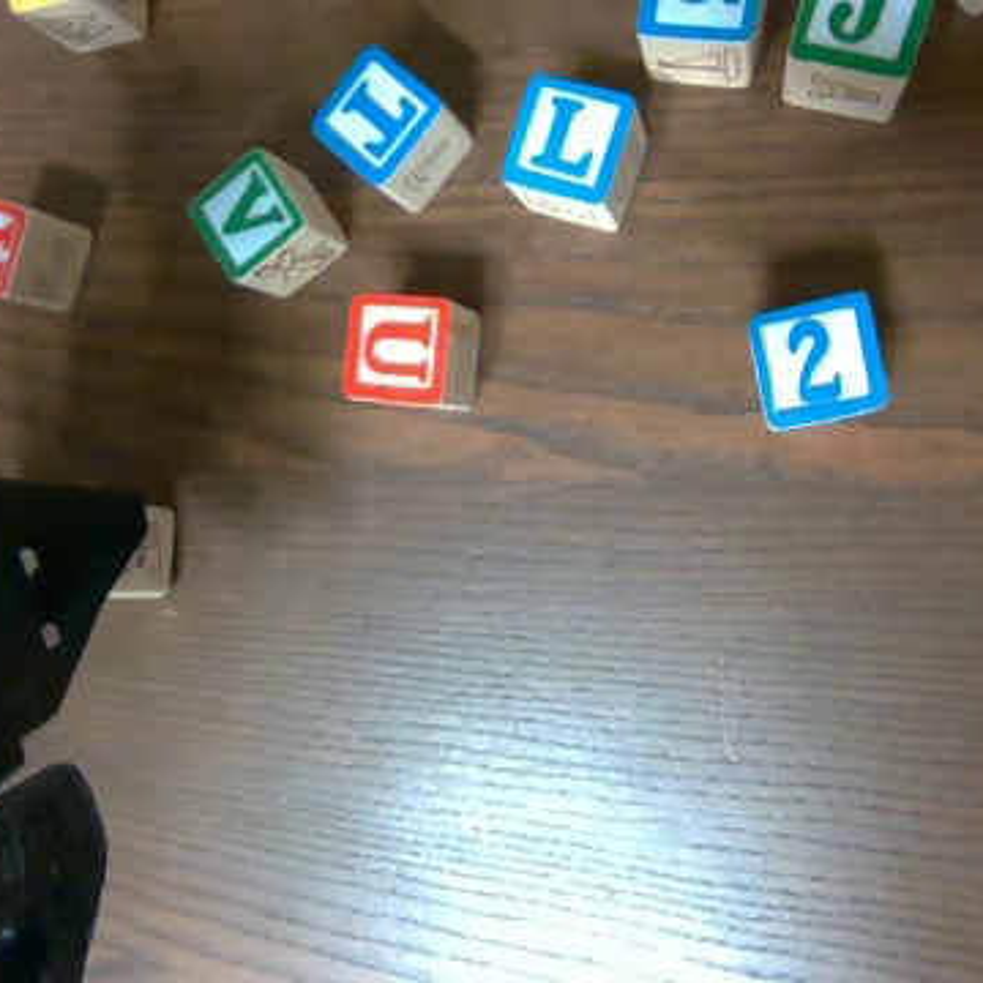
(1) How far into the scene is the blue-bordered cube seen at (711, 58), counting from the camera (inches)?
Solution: 9.3 inches
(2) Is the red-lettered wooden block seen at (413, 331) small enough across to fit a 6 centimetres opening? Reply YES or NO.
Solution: YES
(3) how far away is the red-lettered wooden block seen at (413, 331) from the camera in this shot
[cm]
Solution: 24.8 centimetres
